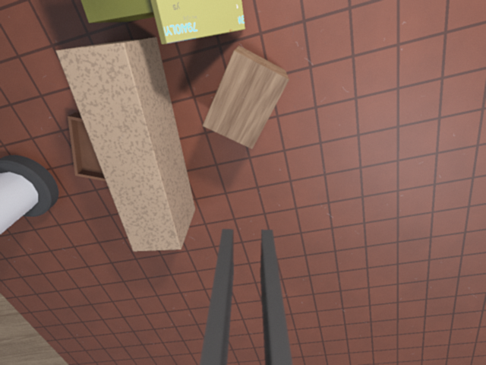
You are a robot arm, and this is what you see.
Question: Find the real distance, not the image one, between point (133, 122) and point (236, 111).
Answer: 97 mm

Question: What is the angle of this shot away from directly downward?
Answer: 30°

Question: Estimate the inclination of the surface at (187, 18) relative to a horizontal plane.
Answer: 52°

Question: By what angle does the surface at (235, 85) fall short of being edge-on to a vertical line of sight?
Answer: 90°

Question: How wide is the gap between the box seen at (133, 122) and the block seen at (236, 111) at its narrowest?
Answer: 46 mm

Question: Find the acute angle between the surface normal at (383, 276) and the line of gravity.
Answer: 0°

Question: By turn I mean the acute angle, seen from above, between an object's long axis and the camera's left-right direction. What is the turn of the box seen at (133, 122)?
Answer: 84°

